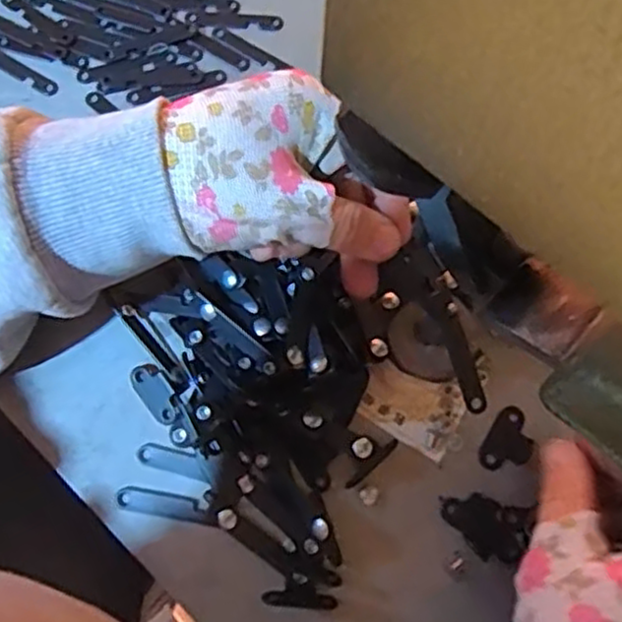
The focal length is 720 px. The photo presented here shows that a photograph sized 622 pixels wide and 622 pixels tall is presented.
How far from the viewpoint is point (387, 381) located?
1.079ft

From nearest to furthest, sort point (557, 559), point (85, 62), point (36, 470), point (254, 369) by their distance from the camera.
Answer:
point (557, 559) < point (254, 369) < point (85, 62) < point (36, 470)

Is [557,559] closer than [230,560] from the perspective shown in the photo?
Yes

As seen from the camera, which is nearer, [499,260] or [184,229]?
[499,260]

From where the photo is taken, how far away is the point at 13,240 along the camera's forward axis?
0.244 metres

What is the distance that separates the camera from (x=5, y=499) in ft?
1.887

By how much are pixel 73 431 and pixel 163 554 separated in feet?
0.215

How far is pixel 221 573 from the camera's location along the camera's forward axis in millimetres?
312

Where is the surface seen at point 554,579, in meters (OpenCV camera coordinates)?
(0.079, 0.086, 0.251)

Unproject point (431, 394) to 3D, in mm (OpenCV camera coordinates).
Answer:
(53, 36, 329)

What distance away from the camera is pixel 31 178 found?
24.8 cm

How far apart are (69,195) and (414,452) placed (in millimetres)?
182

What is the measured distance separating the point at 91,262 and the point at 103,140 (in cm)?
4.7

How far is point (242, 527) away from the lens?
314mm

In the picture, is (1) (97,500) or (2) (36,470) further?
(2) (36,470)

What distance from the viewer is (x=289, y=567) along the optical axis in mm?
308

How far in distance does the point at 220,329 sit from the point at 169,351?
0.028m

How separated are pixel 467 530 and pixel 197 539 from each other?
113 mm

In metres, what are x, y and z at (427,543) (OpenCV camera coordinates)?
(0.048, 0.095, 0.318)

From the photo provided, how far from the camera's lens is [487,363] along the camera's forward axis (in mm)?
332

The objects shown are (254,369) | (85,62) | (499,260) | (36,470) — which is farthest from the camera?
(36,470)

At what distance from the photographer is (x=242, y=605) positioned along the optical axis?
30.9cm

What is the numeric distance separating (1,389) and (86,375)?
1.45 inches
